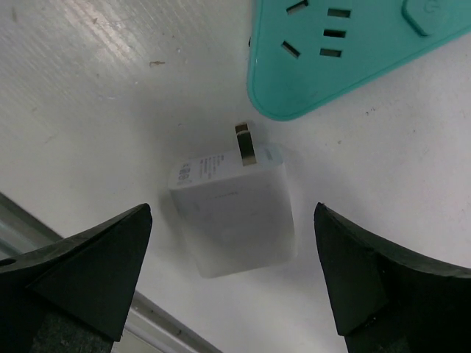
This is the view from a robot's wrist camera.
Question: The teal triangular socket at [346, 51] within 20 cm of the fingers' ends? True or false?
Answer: True.

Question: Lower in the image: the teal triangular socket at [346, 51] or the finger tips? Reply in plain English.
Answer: The finger tips are lower in the image.

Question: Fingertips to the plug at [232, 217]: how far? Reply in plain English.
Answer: The distance separating the plug at [232, 217] from the fingertips is 1.5 cm.

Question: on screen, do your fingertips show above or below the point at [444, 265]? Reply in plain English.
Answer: The fingertips appear above the point at [444, 265] in the image.

